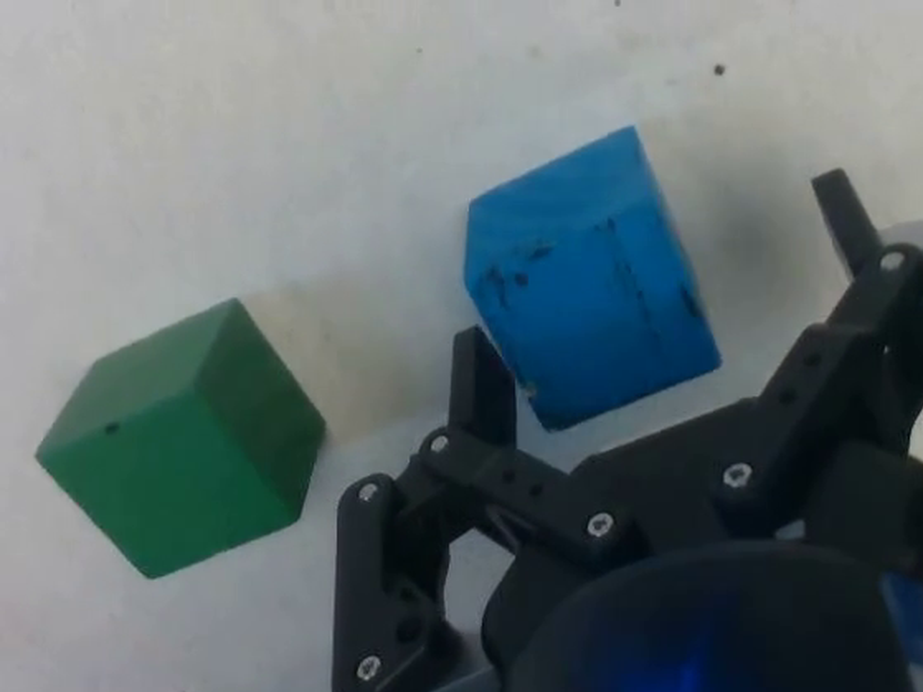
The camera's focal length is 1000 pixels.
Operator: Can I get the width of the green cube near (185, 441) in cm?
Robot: about 6.7 centimetres
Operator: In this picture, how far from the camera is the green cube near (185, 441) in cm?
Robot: about 25.9 centimetres
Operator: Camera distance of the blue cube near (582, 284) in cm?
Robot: about 23.7 centimetres
